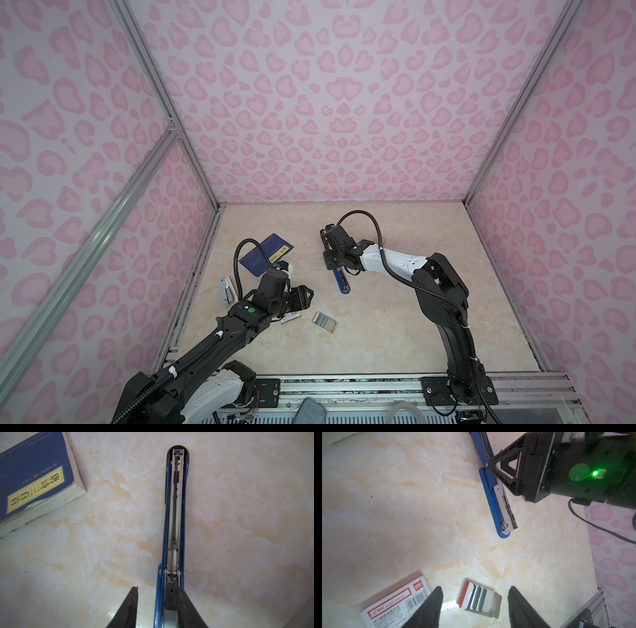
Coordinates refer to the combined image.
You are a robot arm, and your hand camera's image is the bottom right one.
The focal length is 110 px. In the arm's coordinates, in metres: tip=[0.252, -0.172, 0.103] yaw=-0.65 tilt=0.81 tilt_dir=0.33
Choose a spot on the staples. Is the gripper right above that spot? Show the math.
Staples: at (479, 598)
Going straight down, the gripper lands at: (442, 573)
Gap right in the image ≈ 0.064 m
Gap up in the image ≈ -0.045 m
Image right, in the arm's axes = (cos(yaw), sin(yaw)) = (cos(-0.65), sin(-0.65)) = (0.796, -0.605)
Image up, in the arm's axes = (-sin(yaw), cos(yaw)) = (0.605, 0.796)
Move = gap right × image right + gap up × image up = 0.064 × (0.796, -0.605) + (-0.045) × (0.605, 0.796) = (0.024, -0.075) m
Target = tip + move = (0.252, -0.172) + (0.024, -0.075) = (0.276, -0.247) m
Distance to move = √(0.024² + (-0.075)²) = 0.079 m
Lined up (within 0.02 m)? 0.079 ≥ 0.02, so no
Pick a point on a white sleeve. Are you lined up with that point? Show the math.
White sleeve: at (393, 603)
Going straight down, the gripper lands at: (442, 573)
Gap right in the image ≈ -0.060 m
Gap up in the image ≈ -0.025 m
Image right, in the arm's axes = (cos(yaw), sin(yaw)) = (cos(-0.65), sin(-0.65)) = (0.796, -0.605)
Image up, in the arm's axes = (-sin(yaw), cos(yaw)) = (0.605, 0.796)
Move = gap right × image right + gap up × image up = -0.060 × (0.796, -0.605) + (-0.025) × (0.605, 0.796) = (-0.063, 0.016) m
Target = tip + move = (0.252, -0.172) + (-0.063, 0.016) = (0.189, -0.156) m
Distance to move = √((-0.063)² + 0.016²) = 0.065 m
Lined up (within 0.02 m)? 0.065 ≥ 0.02, so no
